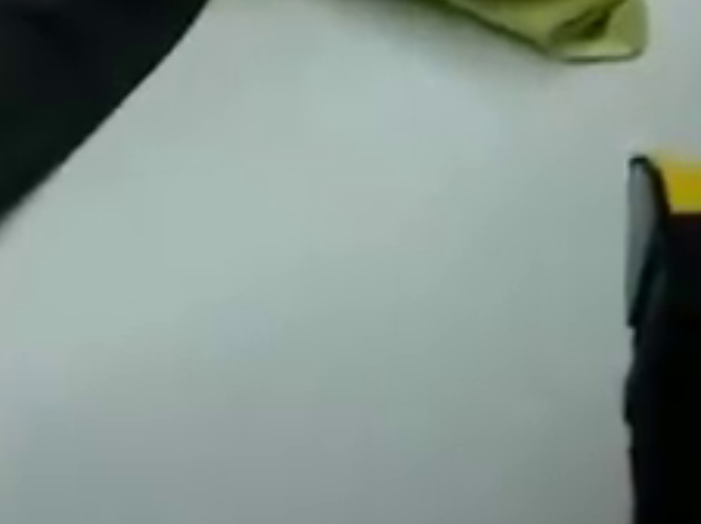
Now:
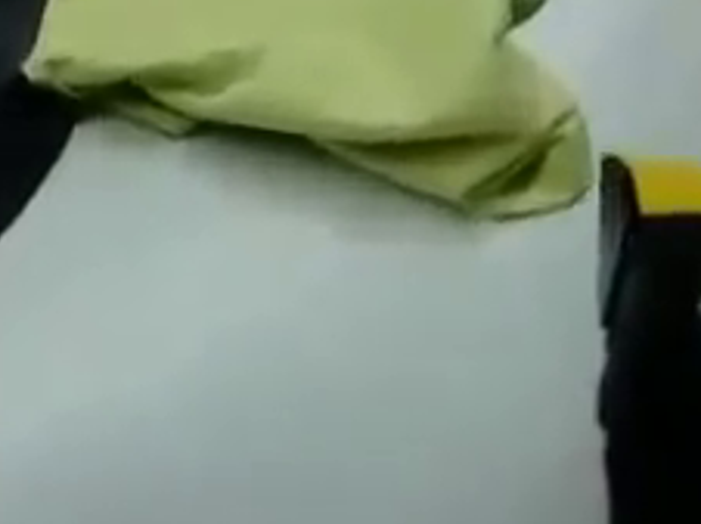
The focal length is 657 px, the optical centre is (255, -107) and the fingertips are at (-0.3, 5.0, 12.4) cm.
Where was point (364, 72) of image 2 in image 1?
out of view
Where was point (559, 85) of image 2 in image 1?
out of view
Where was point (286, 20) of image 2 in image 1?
out of view
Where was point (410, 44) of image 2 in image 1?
out of view
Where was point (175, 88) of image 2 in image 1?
out of view
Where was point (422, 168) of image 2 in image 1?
[513, 10]
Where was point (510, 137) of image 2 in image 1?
out of view
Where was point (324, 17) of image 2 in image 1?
out of view
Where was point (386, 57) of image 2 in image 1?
out of view
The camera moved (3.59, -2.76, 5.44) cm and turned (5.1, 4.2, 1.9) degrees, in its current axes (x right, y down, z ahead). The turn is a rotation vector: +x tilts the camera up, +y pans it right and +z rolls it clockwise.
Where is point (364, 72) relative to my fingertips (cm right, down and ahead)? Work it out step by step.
In image 1: out of view, so can't triangulate
Depth: about 24.2 cm
Right of the camera: about 4.2 cm
Down from the camera: about 6.9 cm
Offset = (right, down, depth) - fingertips = (4.2, 6.9, 24.2) - (-0.3, 5.0, 12.4) = (4.5, 1.9, 11.8) cm
If I closed now, would that point be between the fingertips? no
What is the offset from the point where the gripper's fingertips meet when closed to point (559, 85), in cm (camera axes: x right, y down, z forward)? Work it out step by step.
In image 1: out of view, so can't triangulate
Depth: about 27.2 cm
Right of the camera: about 14.1 cm
Down from the camera: about 8.9 cm
Offset = (right, down, depth) - fingertips = (14.1, 8.9, 27.2) - (-0.3, 5.0, 12.4) = (14.4, 3.9, 14.8) cm
If I closed now, would that point be between the fingertips? no
